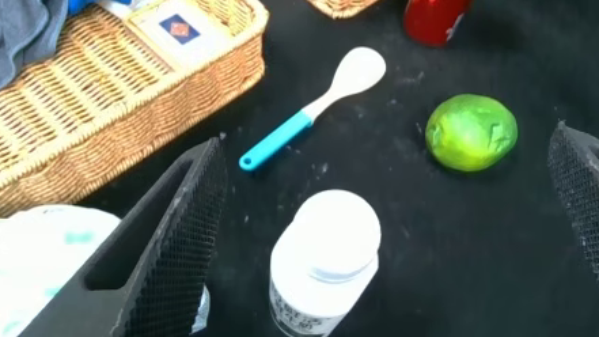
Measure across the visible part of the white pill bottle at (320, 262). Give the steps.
Physical size ≈ 4.9 cm
Edge pixels: (281, 236), (362, 291)
Size in pixels = sqrt((362 - 281)^2 + (291 - 236)^2) = 98 px
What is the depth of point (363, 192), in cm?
37.1
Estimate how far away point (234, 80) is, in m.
0.378
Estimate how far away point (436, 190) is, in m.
0.384
